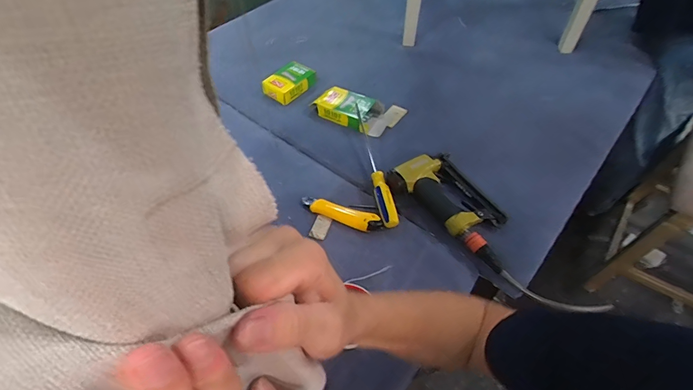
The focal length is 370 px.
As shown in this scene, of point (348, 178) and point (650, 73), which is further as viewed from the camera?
point (650, 73)

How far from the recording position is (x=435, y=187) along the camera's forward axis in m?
0.676

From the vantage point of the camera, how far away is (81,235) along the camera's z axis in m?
0.120

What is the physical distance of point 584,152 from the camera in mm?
837

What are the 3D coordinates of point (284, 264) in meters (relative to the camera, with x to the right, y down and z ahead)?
(-0.035, 0.039, 0.208)

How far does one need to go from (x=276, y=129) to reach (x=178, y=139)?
70.3 cm

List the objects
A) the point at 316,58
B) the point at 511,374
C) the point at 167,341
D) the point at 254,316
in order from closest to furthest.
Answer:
the point at 167,341, the point at 254,316, the point at 511,374, the point at 316,58

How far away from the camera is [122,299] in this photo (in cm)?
12.9

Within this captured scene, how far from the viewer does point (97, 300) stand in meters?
0.124

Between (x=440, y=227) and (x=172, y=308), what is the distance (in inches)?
22.04

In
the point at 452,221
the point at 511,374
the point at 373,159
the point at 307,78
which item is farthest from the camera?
the point at 307,78

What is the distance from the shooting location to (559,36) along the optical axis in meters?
1.102

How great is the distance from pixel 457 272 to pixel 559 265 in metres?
1.281

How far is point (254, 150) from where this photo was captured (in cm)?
78.2

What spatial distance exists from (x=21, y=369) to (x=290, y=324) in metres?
0.103

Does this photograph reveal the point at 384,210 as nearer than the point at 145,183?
No

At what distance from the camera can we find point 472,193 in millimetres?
669

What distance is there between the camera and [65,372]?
0.120m

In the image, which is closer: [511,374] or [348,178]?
[511,374]

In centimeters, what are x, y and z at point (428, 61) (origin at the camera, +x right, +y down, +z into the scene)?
(21.8, -35.5, 97.6)

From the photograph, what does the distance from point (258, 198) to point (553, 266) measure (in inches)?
69.98

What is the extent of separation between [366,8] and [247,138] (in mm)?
663

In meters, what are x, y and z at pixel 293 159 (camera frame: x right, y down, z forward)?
(-0.113, -0.075, 0.779)
